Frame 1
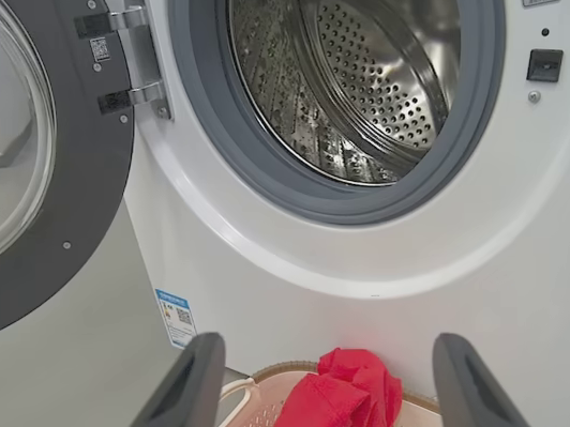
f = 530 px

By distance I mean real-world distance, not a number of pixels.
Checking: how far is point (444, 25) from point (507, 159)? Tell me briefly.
About 0.341 m.
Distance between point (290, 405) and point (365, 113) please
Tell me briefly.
Somewhere around 0.442 m.
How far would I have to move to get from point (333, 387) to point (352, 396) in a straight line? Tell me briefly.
Estimated: 0.020 m.
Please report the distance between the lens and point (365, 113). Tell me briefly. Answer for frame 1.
Somewhere near 0.758 m.
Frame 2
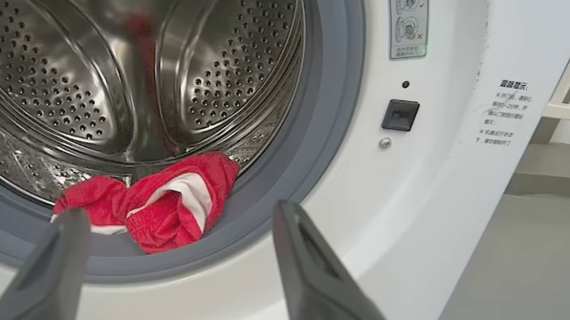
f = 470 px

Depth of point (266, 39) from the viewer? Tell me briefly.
Somewhere near 0.548 m.
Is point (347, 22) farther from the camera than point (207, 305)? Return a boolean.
false
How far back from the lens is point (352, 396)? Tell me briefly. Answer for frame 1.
Somewhere near 0.431 m.
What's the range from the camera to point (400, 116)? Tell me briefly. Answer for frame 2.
Estimated at 0.325 m.
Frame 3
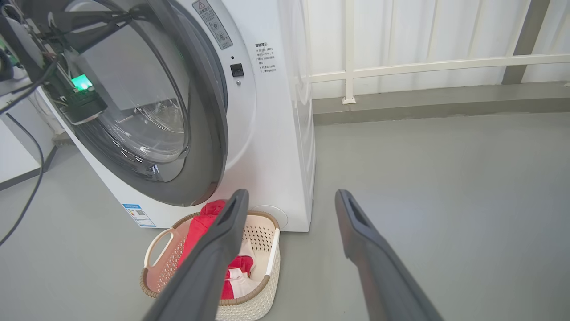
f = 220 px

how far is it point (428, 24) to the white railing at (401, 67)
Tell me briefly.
That's roughly 0.191 m.
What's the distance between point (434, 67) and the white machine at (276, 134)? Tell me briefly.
I'd say 0.944 m.
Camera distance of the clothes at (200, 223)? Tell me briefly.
Looks like 0.456 m.
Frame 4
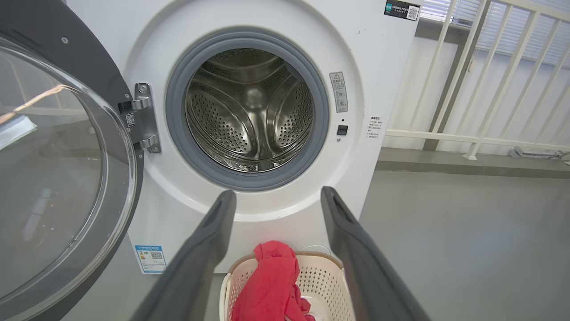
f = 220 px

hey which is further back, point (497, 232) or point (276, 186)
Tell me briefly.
Point (497, 232).
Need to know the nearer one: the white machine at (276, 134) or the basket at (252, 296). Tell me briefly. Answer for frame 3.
It's the basket.
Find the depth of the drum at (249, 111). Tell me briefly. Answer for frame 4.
0.726 m, roughly.
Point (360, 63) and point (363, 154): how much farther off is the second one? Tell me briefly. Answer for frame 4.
Point (363, 154) is farther by 0.078 m.
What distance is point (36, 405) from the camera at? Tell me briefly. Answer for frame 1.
0.710 m or so.
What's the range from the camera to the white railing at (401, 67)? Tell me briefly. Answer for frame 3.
0.977 m, roughly.
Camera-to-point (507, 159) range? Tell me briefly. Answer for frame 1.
Roughly 0.391 m from the viewpoint.
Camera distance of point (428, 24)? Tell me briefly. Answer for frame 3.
Looks like 0.898 m.
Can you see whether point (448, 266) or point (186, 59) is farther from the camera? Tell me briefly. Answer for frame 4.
Point (448, 266) is further.
